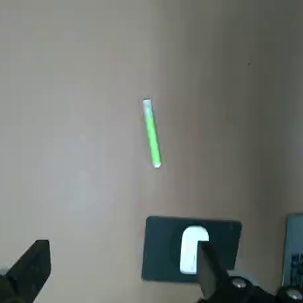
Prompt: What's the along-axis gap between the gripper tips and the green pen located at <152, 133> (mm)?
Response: Looks like 353mm.

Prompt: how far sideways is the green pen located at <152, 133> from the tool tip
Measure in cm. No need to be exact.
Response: Maybe 3cm right.

